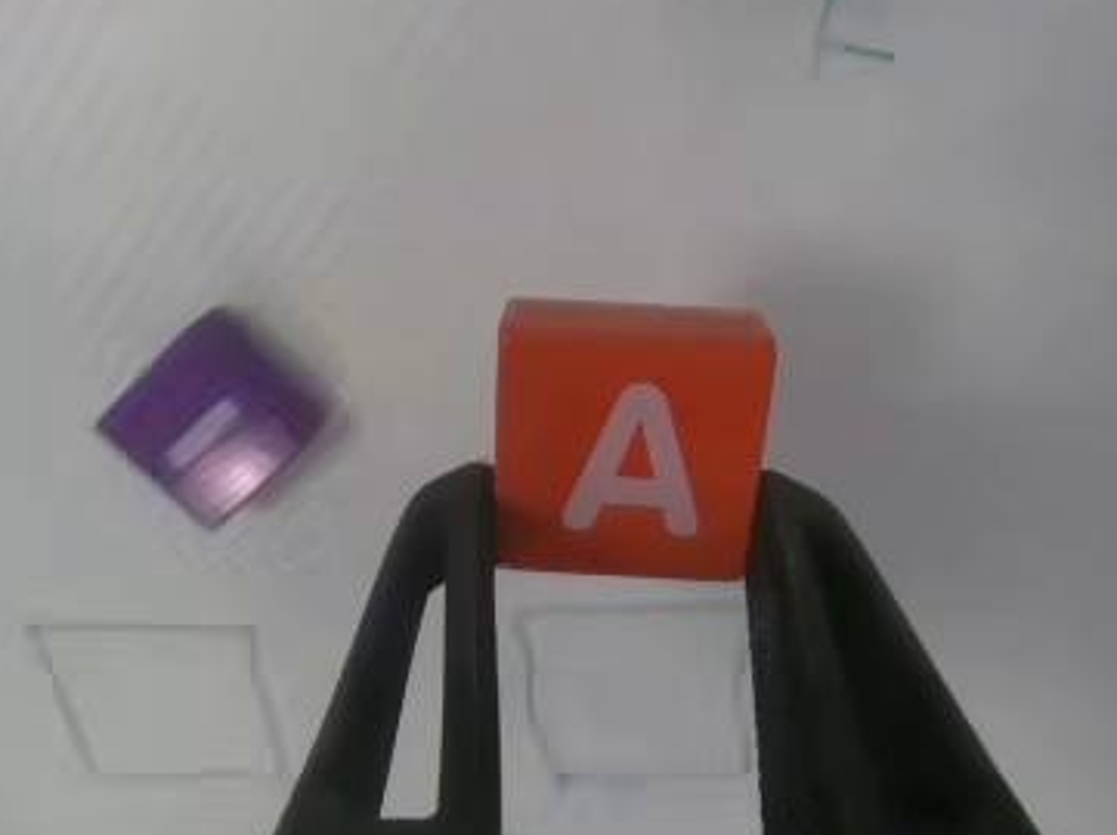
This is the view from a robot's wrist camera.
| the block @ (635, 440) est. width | 30mm. |
